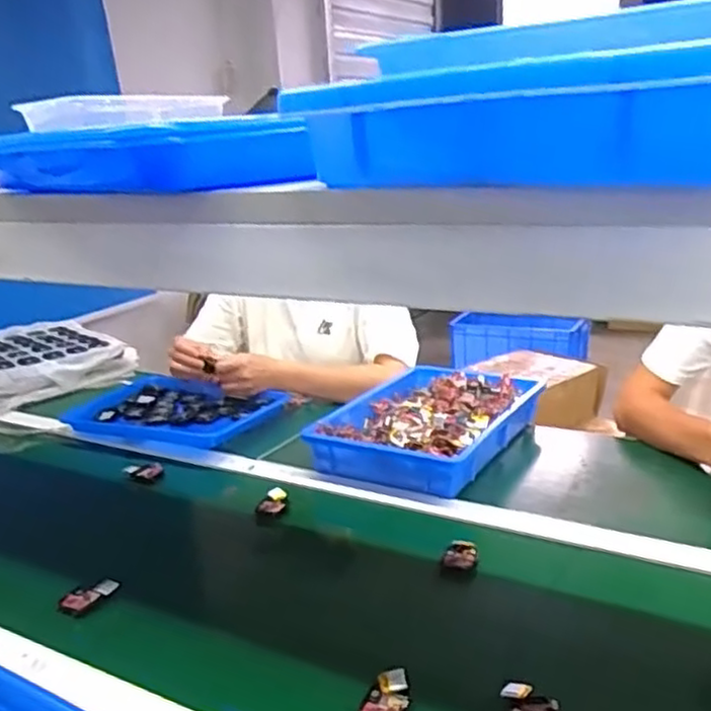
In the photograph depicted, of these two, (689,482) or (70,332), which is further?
(70,332)

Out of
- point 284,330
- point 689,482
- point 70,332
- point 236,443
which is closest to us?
point 689,482

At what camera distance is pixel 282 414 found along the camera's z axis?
1177 millimetres

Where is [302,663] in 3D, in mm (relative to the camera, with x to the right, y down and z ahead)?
(-55, 325, 690)

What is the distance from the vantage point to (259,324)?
1.369 meters

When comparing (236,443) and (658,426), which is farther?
(236,443)

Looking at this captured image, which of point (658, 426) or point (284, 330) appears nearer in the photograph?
point (658, 426)

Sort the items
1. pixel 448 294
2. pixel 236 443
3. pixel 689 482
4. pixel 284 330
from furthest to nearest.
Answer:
1. pixel 284 330
2. pixel 236 443
3. pixel 689 482
4. pixel 448 294

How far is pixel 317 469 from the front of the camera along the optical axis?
3.151ft

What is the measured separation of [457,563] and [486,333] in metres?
2.248

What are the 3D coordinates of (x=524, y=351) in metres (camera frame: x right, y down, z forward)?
(0.650, 0.013, 2.731)

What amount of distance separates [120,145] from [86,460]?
1.159 m

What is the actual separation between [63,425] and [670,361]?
0.948 m

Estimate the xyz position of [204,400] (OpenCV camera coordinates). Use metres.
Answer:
(-0.264, 0.090, 1.235)

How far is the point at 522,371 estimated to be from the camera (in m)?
2.547

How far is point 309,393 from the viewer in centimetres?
123.8

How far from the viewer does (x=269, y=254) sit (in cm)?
37.5

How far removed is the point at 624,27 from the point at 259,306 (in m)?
1.119

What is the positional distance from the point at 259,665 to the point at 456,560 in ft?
0.763

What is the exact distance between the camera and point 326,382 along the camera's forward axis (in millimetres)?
1234

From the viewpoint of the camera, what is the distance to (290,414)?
1196 millimetres

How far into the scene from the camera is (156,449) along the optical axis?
1.057 m

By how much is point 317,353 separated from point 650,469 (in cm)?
63.6
